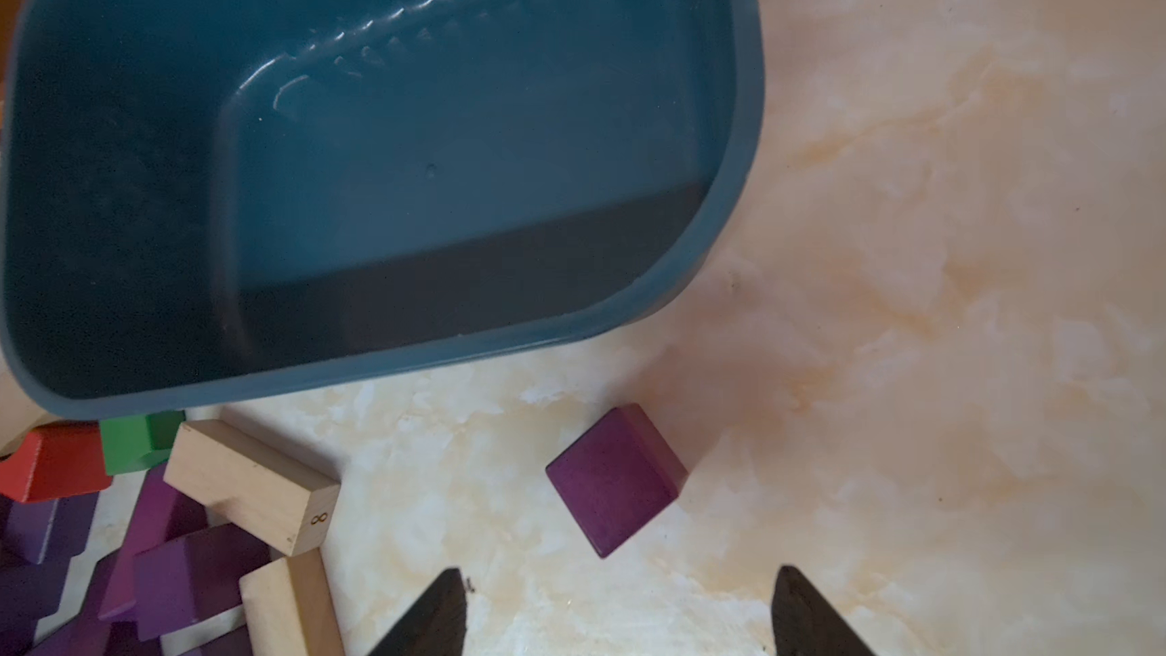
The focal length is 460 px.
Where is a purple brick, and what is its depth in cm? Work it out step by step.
Location: (617, 476)
Edges: (582, 436), (650, 519)
Apparent size = √((650 - 582)² + (519 - 436)²) = 107 px
True size ≈ 2.9 cm
Distance from the camera = focal length × true size / apparent size = 460 × 2.9 / 107 = 12.5 cm
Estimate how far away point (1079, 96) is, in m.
0.136
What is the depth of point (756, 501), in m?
0.147
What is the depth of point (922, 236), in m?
0.142
